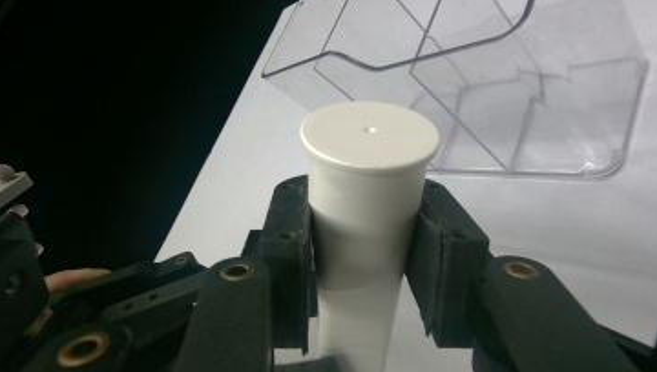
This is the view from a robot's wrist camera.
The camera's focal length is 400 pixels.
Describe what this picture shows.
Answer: A black robotic gripper holds a white cylindrical object with a flared, flat top above a white surface, with a clear plastic container behind it and a dark background to the left.
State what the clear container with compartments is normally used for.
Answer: Storing and sorting small items
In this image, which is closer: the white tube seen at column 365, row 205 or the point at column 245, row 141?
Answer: The white tube seen at column 365, row 205
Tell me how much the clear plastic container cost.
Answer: The photo doesn't show what the clear plastic container cost, so I can't tell.
